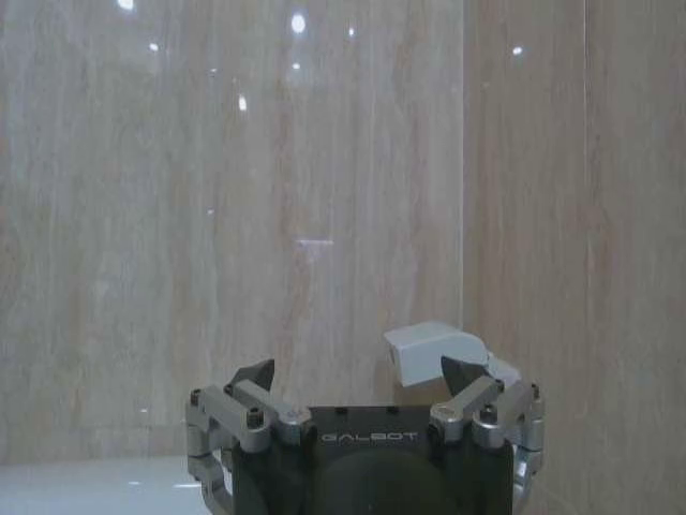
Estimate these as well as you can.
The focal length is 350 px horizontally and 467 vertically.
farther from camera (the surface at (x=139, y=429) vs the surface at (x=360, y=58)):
surface at (x=360, y=58)
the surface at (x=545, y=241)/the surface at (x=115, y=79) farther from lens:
surface at (x=115, y=79)
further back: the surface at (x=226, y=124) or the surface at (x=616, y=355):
surface at (x=226, y=124)
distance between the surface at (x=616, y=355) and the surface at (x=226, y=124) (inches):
19.0
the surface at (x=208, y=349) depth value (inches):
17.4
